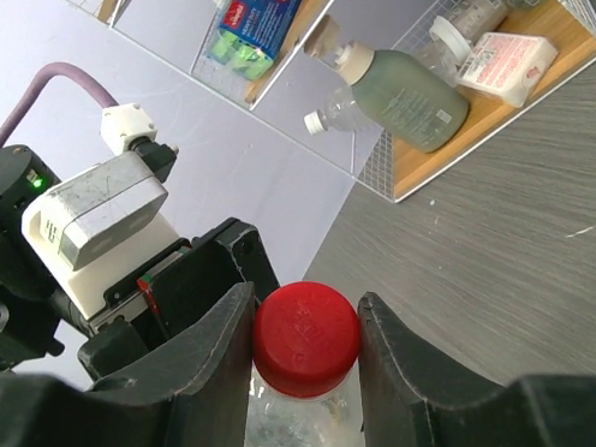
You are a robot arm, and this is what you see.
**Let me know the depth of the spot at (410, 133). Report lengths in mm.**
About 576 millimeters.

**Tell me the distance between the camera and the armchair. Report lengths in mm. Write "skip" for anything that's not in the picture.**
skip

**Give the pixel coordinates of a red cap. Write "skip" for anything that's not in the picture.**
(304, 337)

